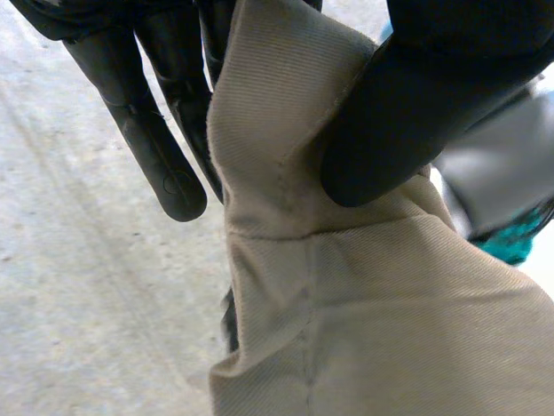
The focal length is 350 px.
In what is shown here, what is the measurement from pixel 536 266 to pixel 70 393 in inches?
31.90

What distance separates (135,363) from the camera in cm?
65.1

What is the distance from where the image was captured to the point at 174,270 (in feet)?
2.431

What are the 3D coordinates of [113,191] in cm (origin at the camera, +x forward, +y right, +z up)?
(73.0, -34.4, 3.4)

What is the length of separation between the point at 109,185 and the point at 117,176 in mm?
26

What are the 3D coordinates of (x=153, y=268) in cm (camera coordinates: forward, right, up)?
(72.1, -25.7, -12.6)

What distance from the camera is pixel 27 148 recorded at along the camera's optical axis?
0.676 metres

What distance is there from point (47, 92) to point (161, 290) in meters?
0.478

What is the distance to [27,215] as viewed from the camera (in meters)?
0.641

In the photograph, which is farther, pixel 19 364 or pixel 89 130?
pixel 89 130

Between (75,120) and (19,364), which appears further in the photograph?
(75,120)

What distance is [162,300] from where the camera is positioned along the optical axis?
0.710 meters

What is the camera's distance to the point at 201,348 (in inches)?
28.23

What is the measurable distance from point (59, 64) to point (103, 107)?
12.5 centimetres

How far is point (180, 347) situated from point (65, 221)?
334 mm

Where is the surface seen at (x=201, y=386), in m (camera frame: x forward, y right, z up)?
(0.694, -0.151, -0.358)

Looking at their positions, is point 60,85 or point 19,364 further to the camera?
point 60,85

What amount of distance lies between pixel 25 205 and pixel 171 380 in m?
0.430

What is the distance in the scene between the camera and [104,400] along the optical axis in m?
0.609

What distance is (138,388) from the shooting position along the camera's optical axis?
64.0 centimetres

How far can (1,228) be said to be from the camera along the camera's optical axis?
2.018 feet
